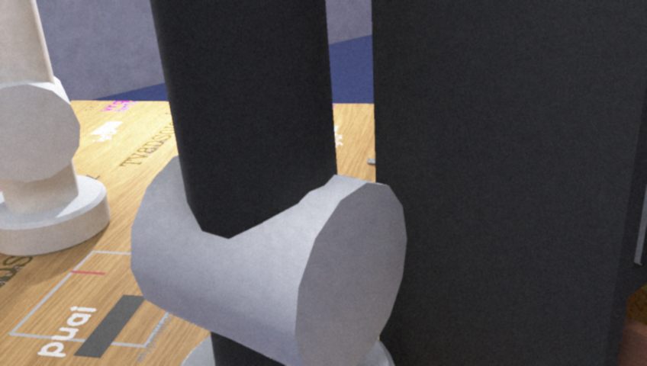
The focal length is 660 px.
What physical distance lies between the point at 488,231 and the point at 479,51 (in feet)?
0.302

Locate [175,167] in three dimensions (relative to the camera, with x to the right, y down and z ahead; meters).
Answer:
(-0.080, -0.009, 0.362)

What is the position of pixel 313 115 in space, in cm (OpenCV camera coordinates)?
(-0.4, -3.1, 30.6)

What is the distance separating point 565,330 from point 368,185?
11.8cm

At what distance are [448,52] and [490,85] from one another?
2.9 cm

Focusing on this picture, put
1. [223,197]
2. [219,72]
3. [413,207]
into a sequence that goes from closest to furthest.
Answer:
[219,72], [223,197], [413,207]

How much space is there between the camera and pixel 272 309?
0.999 feet

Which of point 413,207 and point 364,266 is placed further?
point 413,207

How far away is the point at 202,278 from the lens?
1.078ft

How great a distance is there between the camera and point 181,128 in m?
0.310

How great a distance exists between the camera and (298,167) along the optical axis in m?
0.309

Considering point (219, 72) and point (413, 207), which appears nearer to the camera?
point (219, 72)

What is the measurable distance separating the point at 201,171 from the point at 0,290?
352mm

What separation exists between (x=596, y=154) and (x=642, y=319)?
0.671ft

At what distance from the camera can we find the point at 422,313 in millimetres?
406

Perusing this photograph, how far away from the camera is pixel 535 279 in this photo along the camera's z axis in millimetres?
326

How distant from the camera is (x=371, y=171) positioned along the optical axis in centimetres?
75.4

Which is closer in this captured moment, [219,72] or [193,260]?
[219,72]

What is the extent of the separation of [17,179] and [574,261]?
0.482 meters

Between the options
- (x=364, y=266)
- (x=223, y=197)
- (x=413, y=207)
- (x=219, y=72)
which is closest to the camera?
(x=219, y=72)

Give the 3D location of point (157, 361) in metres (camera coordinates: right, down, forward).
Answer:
(-0.118, 0.127, 0.472)

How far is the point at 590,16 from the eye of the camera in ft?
0.860

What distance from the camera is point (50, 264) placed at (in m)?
0.604
